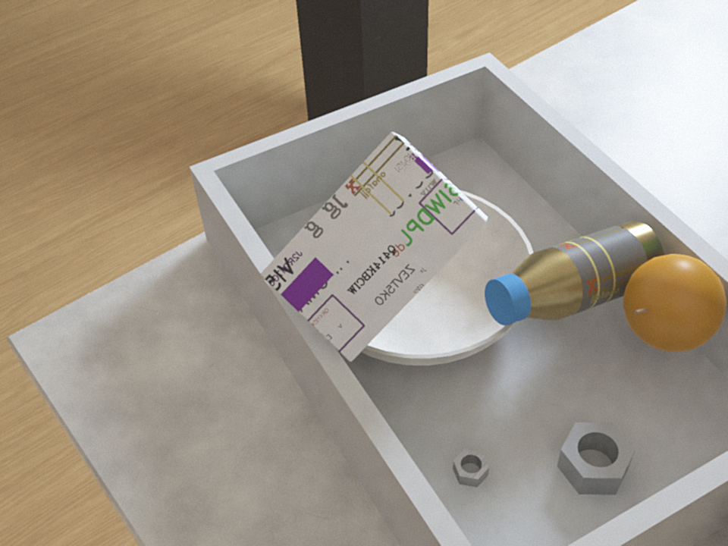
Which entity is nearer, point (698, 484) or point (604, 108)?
point (698, 484)

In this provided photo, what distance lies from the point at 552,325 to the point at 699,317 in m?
0.121

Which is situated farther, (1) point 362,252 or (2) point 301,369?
(2) point 301,369

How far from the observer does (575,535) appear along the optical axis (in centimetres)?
54.5

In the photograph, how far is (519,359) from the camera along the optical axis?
63.1 centimetres

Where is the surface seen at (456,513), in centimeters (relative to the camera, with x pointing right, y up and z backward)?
(5.5, -14.4, -55.7)

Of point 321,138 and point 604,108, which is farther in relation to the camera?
point 604,108

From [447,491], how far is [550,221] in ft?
0.810

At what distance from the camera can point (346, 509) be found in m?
0.564

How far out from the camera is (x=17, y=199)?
6.422 ft

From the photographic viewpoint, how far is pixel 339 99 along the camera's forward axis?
185.3cm

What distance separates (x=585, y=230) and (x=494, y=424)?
0.184 metres

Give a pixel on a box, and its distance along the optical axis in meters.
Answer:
[374,246], 0.535 meters

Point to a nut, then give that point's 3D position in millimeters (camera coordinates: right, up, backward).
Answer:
(602, 443), at (148, -105, -573)

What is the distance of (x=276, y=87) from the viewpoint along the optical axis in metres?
2.182

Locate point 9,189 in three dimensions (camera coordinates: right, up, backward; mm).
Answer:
(-757, 179, -1979)

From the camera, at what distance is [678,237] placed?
0.602 m

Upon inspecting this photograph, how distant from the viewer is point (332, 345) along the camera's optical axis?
554mm

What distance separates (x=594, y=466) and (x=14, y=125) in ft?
6.185
